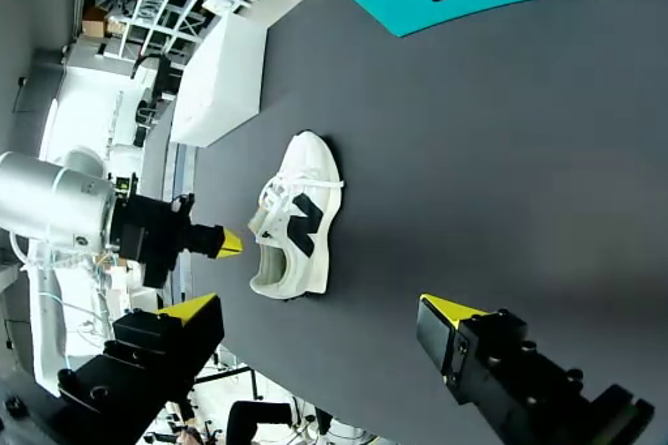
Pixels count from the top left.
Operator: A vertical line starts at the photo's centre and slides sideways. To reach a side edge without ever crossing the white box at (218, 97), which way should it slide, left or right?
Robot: right
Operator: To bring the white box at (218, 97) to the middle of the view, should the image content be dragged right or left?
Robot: right
